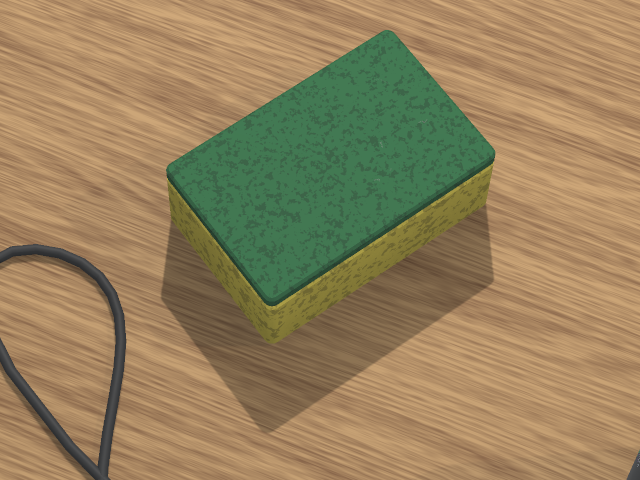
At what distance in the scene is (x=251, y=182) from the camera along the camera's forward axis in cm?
76.1

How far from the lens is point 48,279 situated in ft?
2.584

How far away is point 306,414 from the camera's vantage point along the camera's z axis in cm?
76.6

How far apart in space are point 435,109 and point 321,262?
2.93 inches

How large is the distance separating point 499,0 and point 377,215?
5.23 inches

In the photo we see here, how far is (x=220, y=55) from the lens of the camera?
0.831m

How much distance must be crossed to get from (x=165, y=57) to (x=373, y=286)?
126 mm

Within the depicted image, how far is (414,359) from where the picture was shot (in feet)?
2.547

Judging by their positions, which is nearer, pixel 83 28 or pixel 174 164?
pixel 174 164

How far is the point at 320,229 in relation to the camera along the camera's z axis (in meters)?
0.753

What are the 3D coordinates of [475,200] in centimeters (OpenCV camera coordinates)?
(5.8, -1.5, 79.1)

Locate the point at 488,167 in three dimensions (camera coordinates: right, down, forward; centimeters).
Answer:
(6.1, -2.6, 77.4)

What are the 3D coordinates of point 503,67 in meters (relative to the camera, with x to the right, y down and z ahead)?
(0.072, -0.067, 0.830)

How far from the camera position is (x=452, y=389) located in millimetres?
771

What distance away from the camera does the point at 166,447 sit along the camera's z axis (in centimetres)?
76.0

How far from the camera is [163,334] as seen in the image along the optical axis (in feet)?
2.555

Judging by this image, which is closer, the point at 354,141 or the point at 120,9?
the point at 354,141

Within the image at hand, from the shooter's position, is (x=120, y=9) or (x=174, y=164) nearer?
(x=174, y=164)

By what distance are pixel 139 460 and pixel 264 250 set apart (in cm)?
8.7

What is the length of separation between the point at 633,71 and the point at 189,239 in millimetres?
187

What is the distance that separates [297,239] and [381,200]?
34 mm
